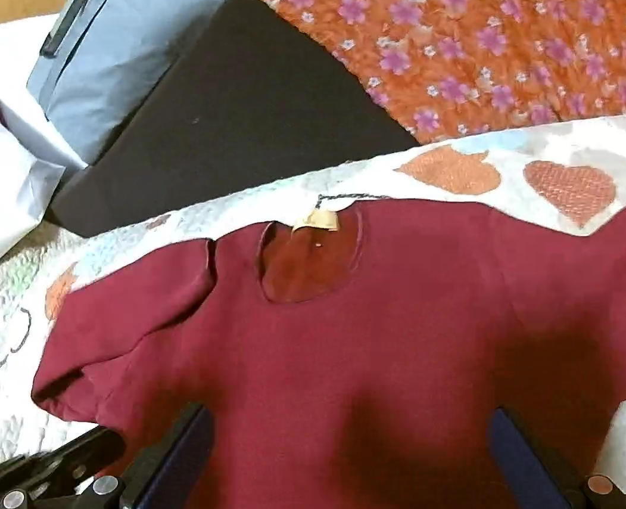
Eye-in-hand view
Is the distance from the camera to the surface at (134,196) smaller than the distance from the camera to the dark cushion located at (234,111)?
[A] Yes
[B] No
[B] No
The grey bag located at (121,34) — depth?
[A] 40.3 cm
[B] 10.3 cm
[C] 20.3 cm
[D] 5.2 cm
[A] 40.3 cm
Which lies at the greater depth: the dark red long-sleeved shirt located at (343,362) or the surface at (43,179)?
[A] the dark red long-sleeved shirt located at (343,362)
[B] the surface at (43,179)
[B] the surface at (43,179)
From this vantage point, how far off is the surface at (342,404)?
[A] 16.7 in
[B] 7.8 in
[B] 7.8 in
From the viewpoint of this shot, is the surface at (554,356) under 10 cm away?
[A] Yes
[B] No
[B] No
